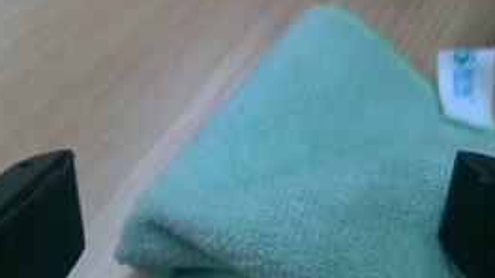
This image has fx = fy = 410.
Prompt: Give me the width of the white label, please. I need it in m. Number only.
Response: 0.021

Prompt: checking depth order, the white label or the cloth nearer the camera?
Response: cloth

